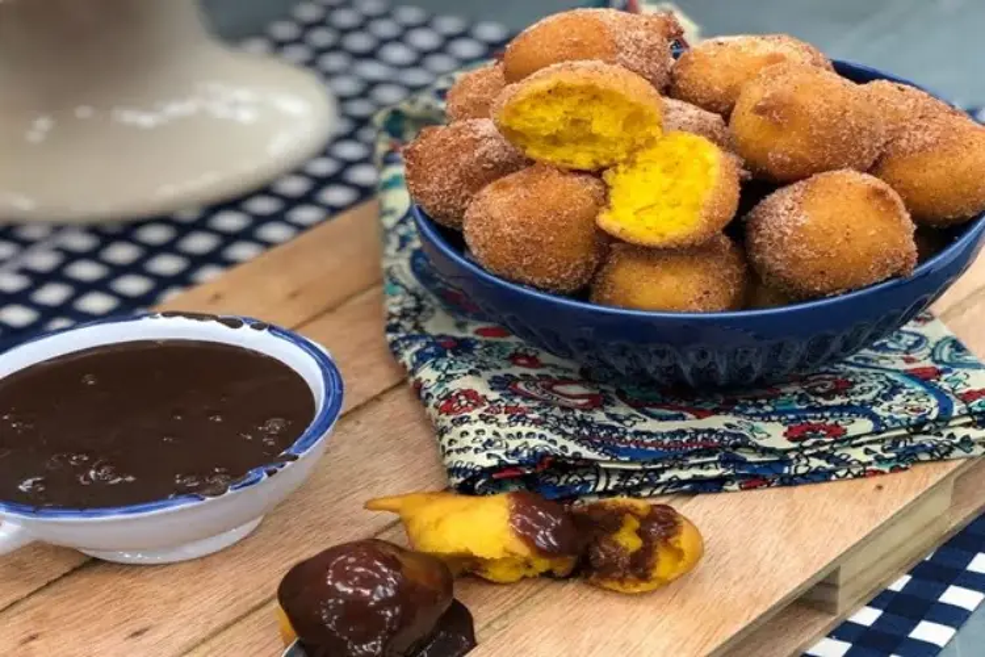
Prompt: The surface at (x=389, y=239) and the fried dough ball near (x=490, y=534): which one is nearer to the camera? Reply in plain English.
Response: The fried dough ball near (x=490, y=534) is closest.

Prompt: So is the surface at (x=925, y=383) further from the camera than 30 cm, would you say?
Response: Yes.

Prompt: Say the depth of the surface at (x=604, y=235). Give it in cm. Reply in plain English.
Response: It's 55 cm away.

Prompt: What is the Euclidean distance between the fried dough ball near (x=490, y=534) and the surface at (x=604, y=235), in cm? Reply in plain English.
Response: 8 cm

Prompt: 30 cm — is the surface at (x=648, y=393) closer than that to the camera?
Response: No.

Prompt: What's the as-the-crow-flies distance from the surface at (x=648, y=393) to the surface at (x=925, y=383), in cm? Reply in plain English.
Response: Just about 7 cm.

